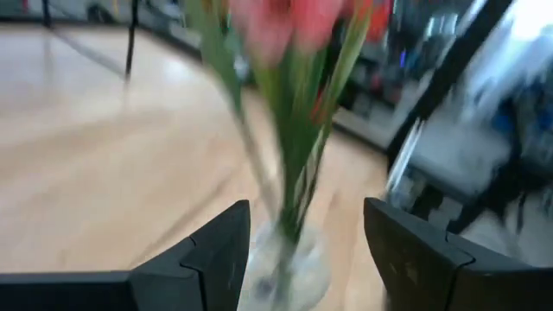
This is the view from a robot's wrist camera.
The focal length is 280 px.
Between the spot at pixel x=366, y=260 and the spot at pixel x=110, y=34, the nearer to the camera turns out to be the spot at pixel x=366, y=260.
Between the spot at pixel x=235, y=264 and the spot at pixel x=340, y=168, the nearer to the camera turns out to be the spot at pixel x=235, y=264.
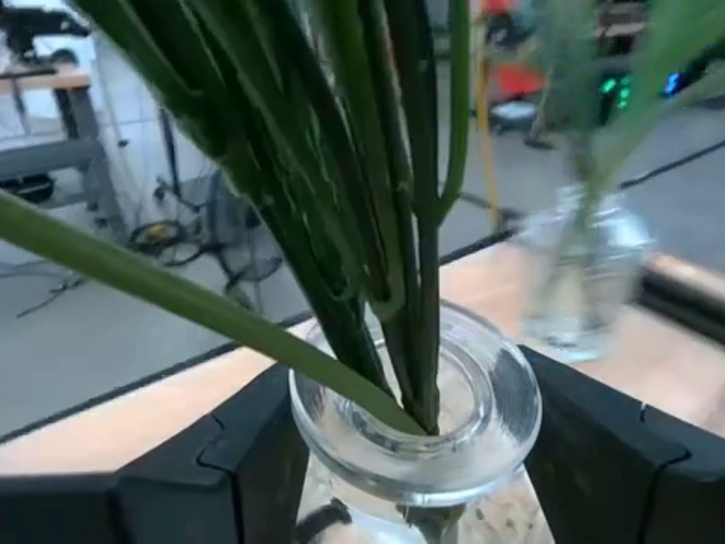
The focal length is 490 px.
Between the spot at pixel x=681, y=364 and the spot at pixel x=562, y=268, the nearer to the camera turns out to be the spot at pixel x=562, y=268.
